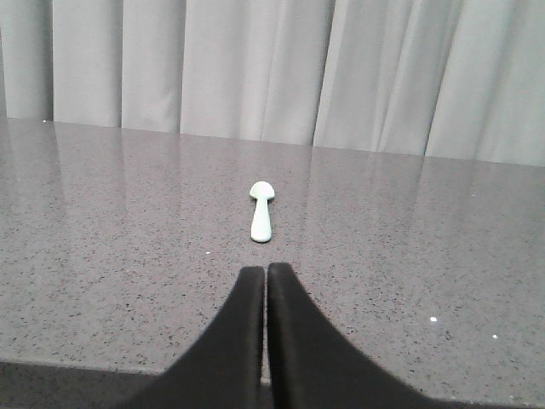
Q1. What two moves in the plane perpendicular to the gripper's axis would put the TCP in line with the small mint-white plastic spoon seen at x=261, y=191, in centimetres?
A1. right by 0.6 and down by 13.5

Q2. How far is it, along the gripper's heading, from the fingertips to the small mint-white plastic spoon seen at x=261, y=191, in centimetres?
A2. 40.4

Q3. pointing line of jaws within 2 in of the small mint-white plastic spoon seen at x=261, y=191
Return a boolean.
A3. false

